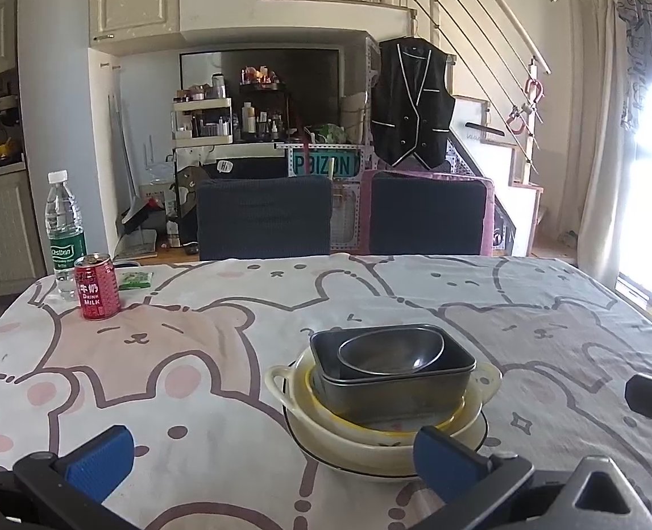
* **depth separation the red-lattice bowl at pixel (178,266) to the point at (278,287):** Not in view.
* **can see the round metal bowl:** Yes.
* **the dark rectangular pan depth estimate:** 32 cm.
